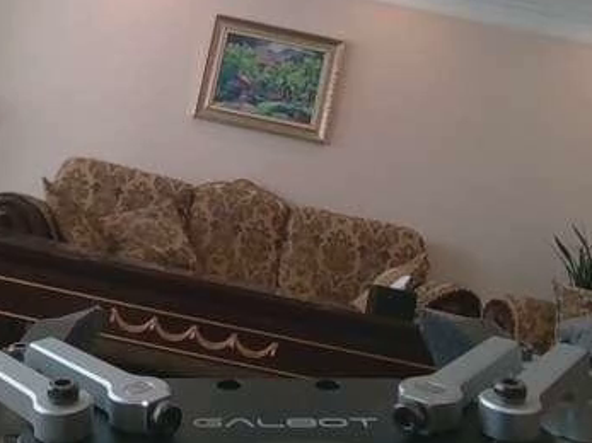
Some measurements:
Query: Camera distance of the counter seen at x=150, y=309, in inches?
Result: The counter seen at x=150, y=309 has a depth from the camera of 70.9 in.
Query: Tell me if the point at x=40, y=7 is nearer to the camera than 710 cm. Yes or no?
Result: Yes
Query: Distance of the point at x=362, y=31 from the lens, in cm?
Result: The point at x=362, y=31 sits 407.9 cm from the camera.
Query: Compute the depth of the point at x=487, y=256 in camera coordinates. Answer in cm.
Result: Seen from the camera, the point at x=487, y=256 lies at a depth of 407.2 cm.
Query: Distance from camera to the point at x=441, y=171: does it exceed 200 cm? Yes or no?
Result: Yes
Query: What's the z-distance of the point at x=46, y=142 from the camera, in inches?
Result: The estimated depth of the point at x=46, y=142 from the camera is 151.2 in.
